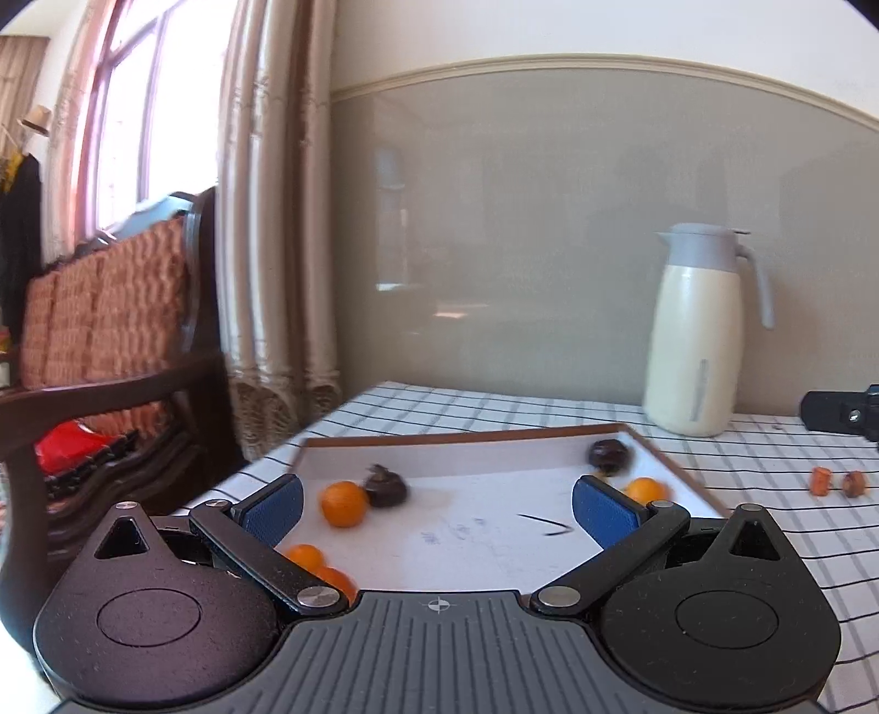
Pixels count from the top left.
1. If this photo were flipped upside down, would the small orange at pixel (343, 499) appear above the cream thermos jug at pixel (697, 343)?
Yes
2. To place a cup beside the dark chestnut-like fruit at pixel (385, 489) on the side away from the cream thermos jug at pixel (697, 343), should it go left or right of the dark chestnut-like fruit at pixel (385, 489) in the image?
Left
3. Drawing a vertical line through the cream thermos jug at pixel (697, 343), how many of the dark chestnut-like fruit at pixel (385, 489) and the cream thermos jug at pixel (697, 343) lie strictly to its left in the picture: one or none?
One
